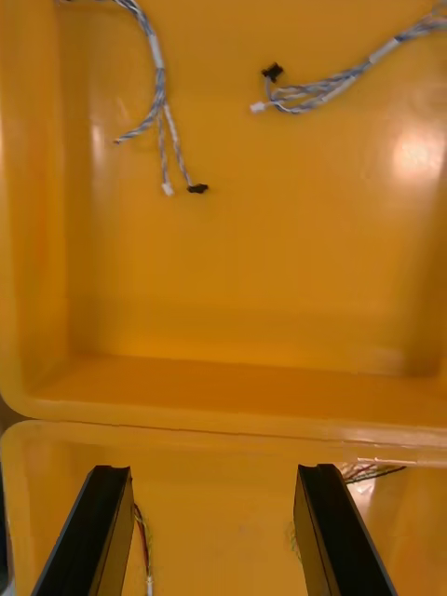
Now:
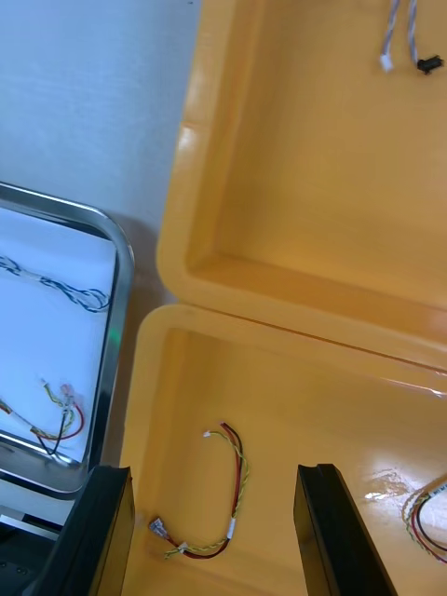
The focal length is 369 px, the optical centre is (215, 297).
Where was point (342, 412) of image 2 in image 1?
[214, 466]
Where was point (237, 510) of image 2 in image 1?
[151, 569]
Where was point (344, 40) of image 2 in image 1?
[131, 174]
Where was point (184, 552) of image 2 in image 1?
out of view
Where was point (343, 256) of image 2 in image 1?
[178, 340]
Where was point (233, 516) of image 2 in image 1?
[148, 575]
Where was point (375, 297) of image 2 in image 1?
[211, 370]
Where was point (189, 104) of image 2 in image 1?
out of view
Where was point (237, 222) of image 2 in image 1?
[83, 326]
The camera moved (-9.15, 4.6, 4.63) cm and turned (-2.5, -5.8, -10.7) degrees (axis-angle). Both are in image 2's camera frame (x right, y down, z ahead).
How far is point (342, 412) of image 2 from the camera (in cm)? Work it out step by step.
In image 1: (214, 466)
Lens distortion: small
With the camera's turn undone = (214, 466) rotated by (2.5, 5.8, 10.7) degrees = (222, 447)
Parallax in x = 222 - 342 = -120 px
Pixels from centre = 222 - 215 = 7 px
Depth = (focal length * move right - pixels from centre * move ahead) / parallax = (369 * (-9.15) - 7 * 4.63) / (-120) = (-3376.35 - 32.41) / (-120) = -3408.76 / (-120) = 28.4 cm
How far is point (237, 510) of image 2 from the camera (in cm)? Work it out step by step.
In image 1: (151, 569)
Lens distortion: small
With the camera's turn undone = (151, 569) rotated by (2.5, 5.8, 10.7) degrees = (145, 528)
Parallax in x = 145 - 237 = -92 px
Pixels from centre = 145 - 215 = -70 px
Depth = (focal length * move right - pixels from centre * move ahead) / parallax = (369 * (-9.15) - (-70) * 4.63) / (-92) = (-3376.35 - (-324.1)) / (-92) = -3052.25 / (-92) = 33.2 cm
